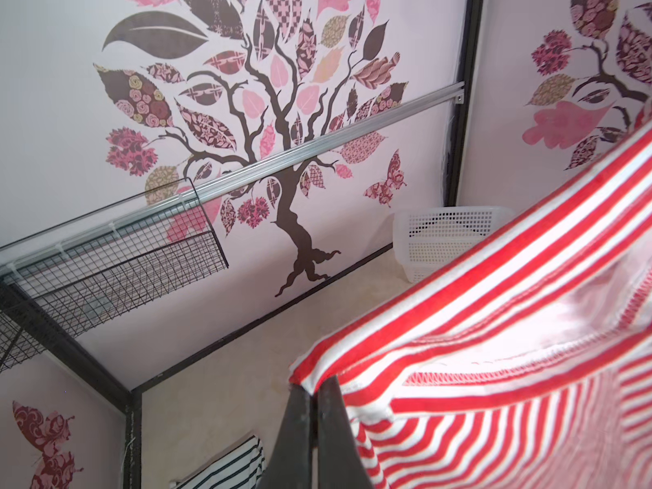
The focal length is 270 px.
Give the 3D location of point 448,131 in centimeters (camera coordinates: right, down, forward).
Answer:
(41.8, -36.6, 95.9)

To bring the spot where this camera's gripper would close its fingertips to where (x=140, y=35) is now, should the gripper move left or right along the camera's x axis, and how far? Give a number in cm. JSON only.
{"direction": "left", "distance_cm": 30.9}

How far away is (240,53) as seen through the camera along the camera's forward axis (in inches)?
20.73

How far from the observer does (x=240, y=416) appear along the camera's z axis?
62.2 centimetres

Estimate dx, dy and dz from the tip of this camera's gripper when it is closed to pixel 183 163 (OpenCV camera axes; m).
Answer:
(-0.296, -0.210, 0.463)

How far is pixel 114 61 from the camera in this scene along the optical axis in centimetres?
43.2

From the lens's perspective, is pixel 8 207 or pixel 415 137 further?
pixel 415 137

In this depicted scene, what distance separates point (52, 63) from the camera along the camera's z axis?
1.295 feet

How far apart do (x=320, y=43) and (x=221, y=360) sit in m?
0.778

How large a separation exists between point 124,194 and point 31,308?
26.2 cm

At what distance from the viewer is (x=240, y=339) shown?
775 mm

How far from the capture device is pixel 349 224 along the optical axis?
89.9 cm

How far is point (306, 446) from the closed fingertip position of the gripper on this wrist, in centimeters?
3.2

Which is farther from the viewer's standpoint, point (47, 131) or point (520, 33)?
point (520, 33)

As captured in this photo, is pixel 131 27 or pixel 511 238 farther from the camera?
pixel 131 27

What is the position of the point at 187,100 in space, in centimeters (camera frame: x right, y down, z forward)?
(-27.4, -26.4, 51.3)

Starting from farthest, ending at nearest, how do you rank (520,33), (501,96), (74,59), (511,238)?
1. (501,96)
2. (520,33)
3. (74,59)
4. (511,238)

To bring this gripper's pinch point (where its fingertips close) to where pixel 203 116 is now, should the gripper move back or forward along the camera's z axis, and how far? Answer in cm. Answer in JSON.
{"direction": "forward", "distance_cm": 44.4}

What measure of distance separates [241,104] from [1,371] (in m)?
0.598

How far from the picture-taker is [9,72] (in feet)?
1.230

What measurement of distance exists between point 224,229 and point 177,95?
11.56 inches

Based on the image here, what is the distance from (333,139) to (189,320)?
605 mm

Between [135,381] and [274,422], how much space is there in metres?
0.407

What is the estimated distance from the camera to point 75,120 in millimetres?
436

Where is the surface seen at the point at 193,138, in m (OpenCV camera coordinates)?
(-0.278, -0.208, 0.548)

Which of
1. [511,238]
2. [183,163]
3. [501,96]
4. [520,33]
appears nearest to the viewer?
[511,238]

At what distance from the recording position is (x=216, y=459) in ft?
1.852
